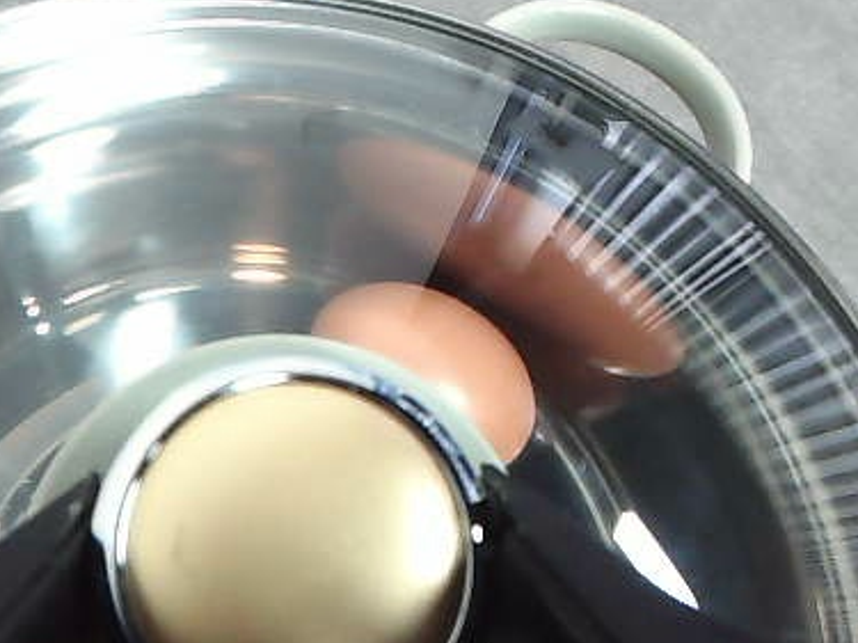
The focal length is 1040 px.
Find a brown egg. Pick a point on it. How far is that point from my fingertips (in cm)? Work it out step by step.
Where the fingertips would meet: at (290, 506), depth ≈ 13.3 cm
Brown egg: at (445, 353), depth ≈ 24.6 cm
Forward = object depth - fingertip depth = 24.6 - 13.3 = 11.3 cm
Right of the fingertips ≈ 3.6 cm
Down from the fingertips ≈ -1.3 cm
Straight-line distance = √(forward² + right² + down²) = √(11.3² + 3.6² + (-1.3)²) = 11.9 cm
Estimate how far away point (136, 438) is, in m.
0.12
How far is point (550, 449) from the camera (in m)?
0.25
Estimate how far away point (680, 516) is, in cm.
22.3
